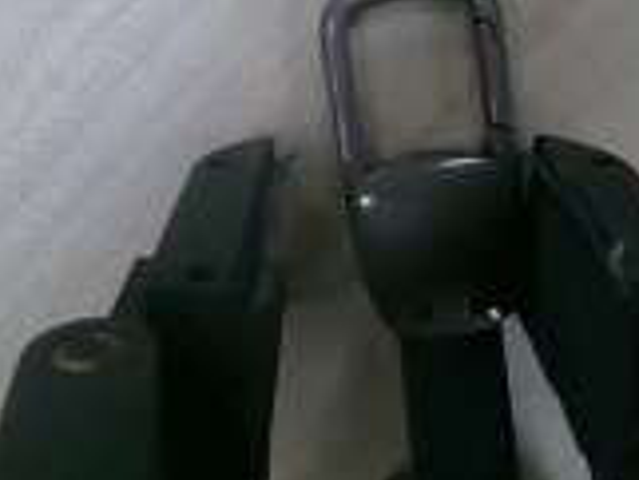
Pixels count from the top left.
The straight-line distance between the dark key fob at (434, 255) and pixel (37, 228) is 5 cm.
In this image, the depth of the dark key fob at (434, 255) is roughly 9 cm.
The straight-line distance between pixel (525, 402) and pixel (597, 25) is 5 cm.
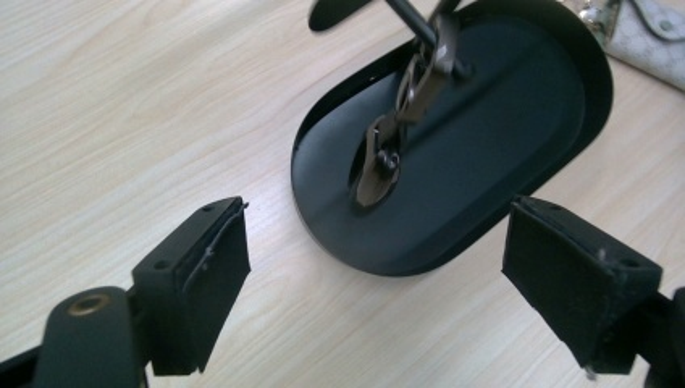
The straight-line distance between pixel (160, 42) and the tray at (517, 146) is 31 cm.
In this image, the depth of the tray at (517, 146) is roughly 30 cm.
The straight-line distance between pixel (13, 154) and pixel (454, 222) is 33 cm.
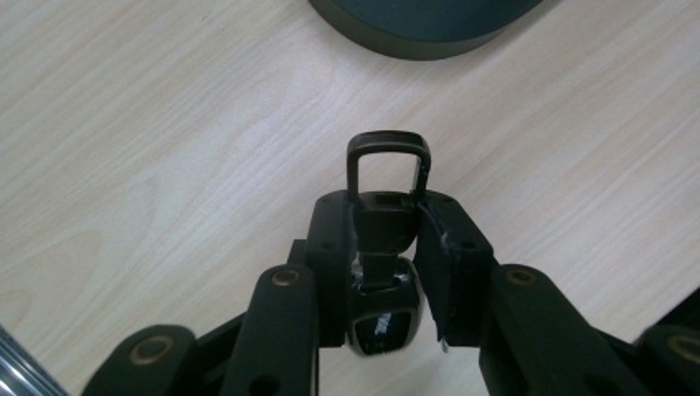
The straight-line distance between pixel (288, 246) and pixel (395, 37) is 12 cm.
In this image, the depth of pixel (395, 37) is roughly 17 cm.
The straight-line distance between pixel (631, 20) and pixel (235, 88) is 23 cm.
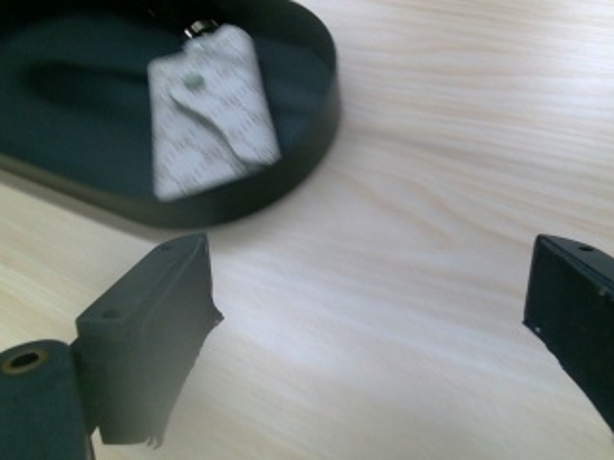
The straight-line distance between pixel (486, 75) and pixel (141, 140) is 20 cm.
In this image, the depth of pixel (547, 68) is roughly 23 cm.
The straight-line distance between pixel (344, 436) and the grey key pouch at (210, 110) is 16 cm.
